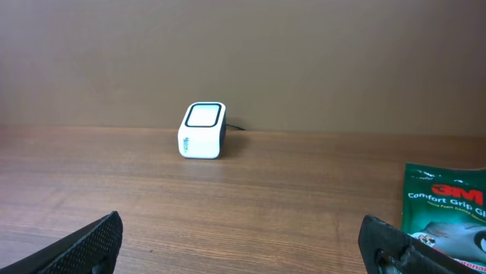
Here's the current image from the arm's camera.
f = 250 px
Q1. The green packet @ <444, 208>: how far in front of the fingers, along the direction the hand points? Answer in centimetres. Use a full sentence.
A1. Along the gripper's pointing direction, the green packet @ <444, 208> lies ahead of the fingertips by 19.3 centimetres.

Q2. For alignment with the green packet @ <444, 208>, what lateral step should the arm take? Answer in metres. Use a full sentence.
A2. The lateral shift required before the jaws line up with the green packet @ <444, 208> is 0.278 metres right.

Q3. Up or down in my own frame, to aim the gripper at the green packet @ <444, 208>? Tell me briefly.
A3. Go down.

